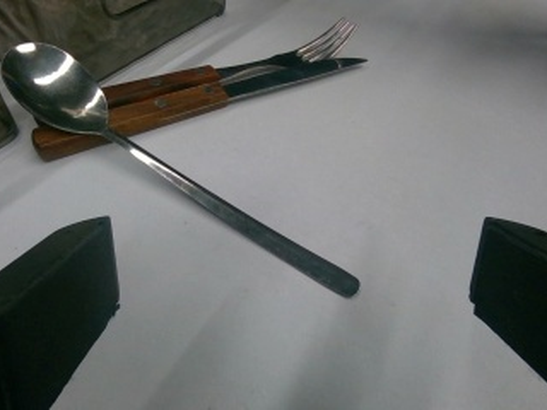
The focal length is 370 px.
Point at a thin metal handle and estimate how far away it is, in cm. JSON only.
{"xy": [329, 275], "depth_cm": 14.7}
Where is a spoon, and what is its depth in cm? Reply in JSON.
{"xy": [52, 86], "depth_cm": 16.5}
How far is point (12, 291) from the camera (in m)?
0.06
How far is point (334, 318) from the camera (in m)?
0.14
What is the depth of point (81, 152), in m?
0.18
